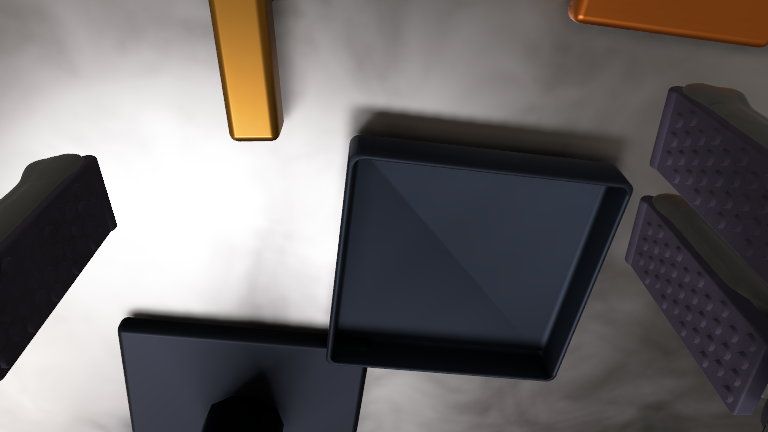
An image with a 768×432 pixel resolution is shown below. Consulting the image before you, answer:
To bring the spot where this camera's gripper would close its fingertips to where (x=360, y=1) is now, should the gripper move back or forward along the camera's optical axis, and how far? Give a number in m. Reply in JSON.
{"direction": "forward", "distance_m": 0.106}

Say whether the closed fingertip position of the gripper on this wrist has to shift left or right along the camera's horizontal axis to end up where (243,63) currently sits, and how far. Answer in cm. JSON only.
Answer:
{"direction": "left", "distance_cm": 5.4}

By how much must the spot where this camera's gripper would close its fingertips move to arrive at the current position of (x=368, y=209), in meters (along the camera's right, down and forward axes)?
(-0.006, 0.004, 0.156)

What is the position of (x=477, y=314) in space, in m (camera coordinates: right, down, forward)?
(0.052, 0.055, 0.324)

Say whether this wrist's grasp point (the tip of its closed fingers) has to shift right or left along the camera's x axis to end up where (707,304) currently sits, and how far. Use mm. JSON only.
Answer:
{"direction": "right", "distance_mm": 61}

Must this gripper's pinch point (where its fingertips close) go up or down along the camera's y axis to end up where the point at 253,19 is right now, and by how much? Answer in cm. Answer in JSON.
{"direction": "up", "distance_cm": 6.8}

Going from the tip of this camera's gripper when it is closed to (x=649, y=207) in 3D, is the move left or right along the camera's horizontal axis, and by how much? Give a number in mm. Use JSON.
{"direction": "right", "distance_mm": 61}

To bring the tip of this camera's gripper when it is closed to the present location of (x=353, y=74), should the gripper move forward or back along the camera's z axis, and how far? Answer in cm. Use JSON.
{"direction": "forward", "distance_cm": 12.2}

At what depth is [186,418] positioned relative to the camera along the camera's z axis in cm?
35.2

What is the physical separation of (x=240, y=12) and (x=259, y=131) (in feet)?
0.160

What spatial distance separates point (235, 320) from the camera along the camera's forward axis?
327 mm

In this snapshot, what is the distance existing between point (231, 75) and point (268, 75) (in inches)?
0.58

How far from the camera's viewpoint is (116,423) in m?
0.371

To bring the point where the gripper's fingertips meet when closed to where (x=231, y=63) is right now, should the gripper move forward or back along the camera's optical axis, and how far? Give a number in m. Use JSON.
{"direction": "forward", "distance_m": 0.098}

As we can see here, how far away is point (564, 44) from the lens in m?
0.247

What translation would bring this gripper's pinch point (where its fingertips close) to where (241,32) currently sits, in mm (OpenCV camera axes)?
(-53, -64, 92)

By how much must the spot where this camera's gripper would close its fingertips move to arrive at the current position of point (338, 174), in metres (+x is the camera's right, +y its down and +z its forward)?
(-0.020, -0.013, 0.148)

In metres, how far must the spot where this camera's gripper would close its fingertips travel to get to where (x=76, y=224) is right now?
0.062

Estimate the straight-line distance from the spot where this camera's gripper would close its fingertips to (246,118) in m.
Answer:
0.128

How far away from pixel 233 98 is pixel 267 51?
2.5 cm
